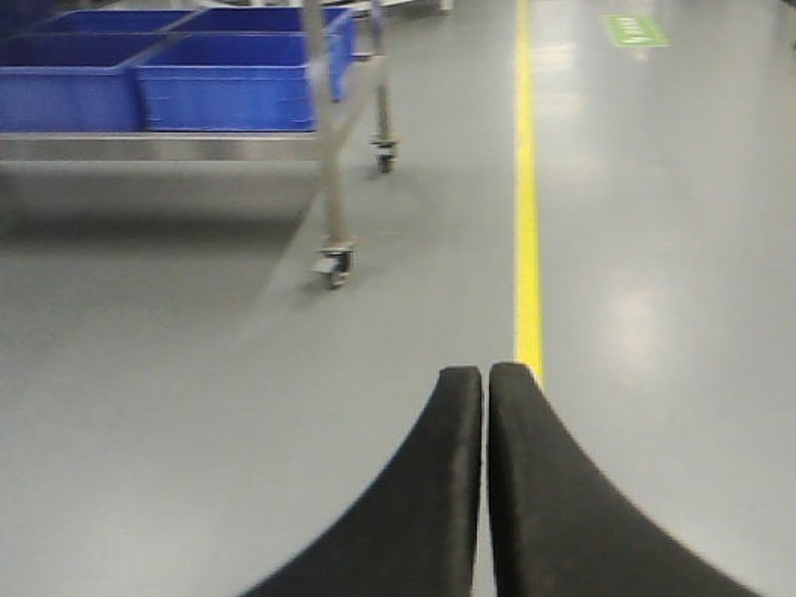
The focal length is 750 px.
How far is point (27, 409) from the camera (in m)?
1.512
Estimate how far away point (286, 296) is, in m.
1.878
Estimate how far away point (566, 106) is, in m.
3.131
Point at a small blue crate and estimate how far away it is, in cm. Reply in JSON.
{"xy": [85, 20], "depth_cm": 233.5}
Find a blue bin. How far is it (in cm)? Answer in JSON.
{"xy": [232, 83], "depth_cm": 178.6}
